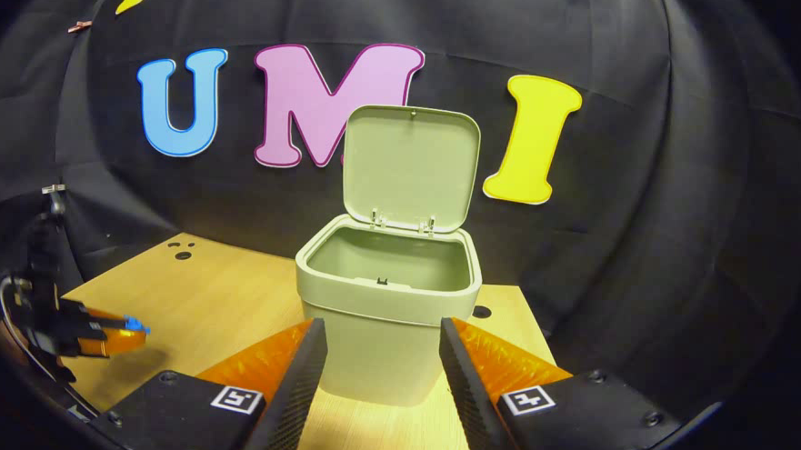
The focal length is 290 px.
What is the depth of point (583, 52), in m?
0.42
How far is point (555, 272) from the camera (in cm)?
65.7
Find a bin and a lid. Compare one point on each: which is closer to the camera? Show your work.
Bin: at (388, 309), depth ≈ 26.6 cm
Lid: at (410, 168), depth ≈ 42.0 cm
Depths: 26.6 < 42.0
Answer: bin
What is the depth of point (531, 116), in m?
0.50
